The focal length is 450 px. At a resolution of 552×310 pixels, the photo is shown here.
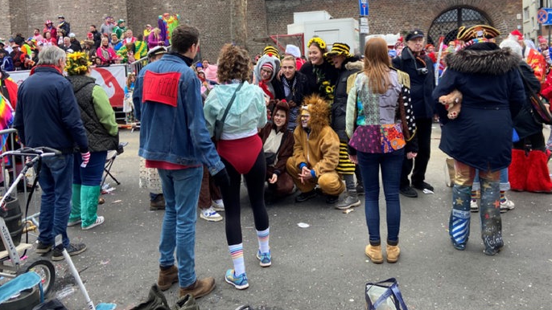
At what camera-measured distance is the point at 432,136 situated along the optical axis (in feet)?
35.5

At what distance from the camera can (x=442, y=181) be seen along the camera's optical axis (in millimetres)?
6714

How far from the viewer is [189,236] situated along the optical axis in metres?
3.39

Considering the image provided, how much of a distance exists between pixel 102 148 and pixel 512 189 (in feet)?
17.5

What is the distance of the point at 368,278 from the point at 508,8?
21.5m

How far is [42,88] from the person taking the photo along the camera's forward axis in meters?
4.18

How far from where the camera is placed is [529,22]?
1599 inches

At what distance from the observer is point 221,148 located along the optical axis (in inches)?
144

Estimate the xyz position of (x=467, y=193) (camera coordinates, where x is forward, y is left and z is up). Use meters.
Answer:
(4.23, -1.79, -0.36)

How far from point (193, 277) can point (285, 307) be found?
745 millimetres

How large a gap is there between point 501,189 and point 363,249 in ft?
7.12

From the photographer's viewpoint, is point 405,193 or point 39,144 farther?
point 405,193

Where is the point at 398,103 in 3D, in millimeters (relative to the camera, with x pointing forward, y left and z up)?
(4071, -1109, 469)

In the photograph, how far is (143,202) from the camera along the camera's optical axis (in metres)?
6.32

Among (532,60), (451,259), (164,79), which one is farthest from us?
(532,60)

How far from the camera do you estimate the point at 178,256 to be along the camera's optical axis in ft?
11.2

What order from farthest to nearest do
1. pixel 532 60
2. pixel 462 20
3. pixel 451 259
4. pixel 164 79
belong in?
pixel 462 20 → pixel 532 60 → pixel 451 259 → pixel 164 79

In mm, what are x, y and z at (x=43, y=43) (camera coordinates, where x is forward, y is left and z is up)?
(18416, 9573, 4580)

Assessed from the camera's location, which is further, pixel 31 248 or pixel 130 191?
pixel 130 191

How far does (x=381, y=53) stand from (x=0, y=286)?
11.5ft

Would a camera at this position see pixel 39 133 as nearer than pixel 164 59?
No

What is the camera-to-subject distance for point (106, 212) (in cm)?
596

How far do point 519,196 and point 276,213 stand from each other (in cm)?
320
